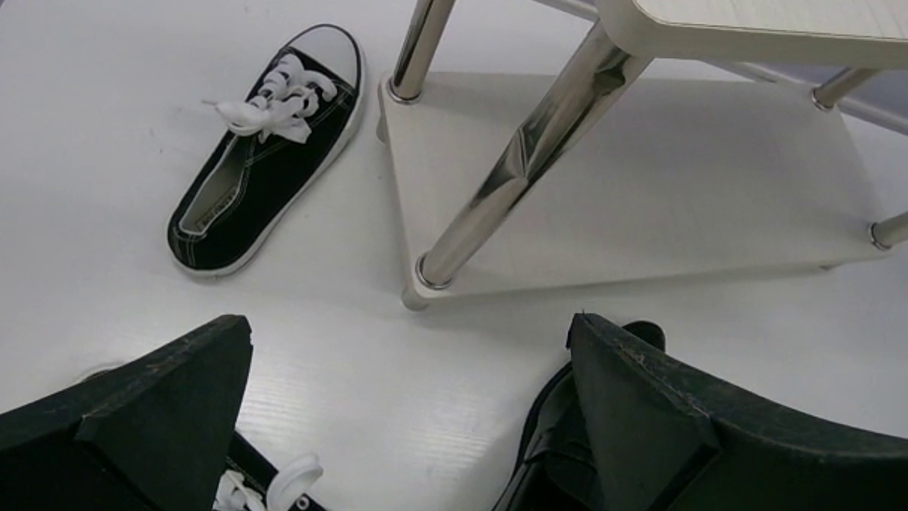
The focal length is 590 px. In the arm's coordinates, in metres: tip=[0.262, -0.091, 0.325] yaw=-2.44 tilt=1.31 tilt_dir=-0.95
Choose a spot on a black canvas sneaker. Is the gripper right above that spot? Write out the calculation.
Black canvas sneaker: pixel (297, 119)
Going straight down, the gripper lands at: (310, 450)
Offset right in the picture ≈ -0.033 m
Offset up in the picture ≈ 0.237 m
Picture right, in the arm's axes = (cos(yaw), sin(yaw)) = (cos(-2.44), sin(-2.44)) = (-0.764, -0.645)
Picture up, in the arm's axes = (-sin(yaw), cos(yaw)) = (0.645, -0.764)
Move = offset right × picture right + offset up × picture up = -0.033 × (-0.764, -0.645) + 0.237 × (0.645, -0.764) = (0.178, -0.160) m
Target = tip + move = (0.262, -0.091) + (0.178, -0.160) = (0.440, -0.251) m
Distance to move = √(0.178² + (-0.160)²) = 0.239 m
Lined up (within 0.02 m)? 0.239 ≥ 0.02, so no
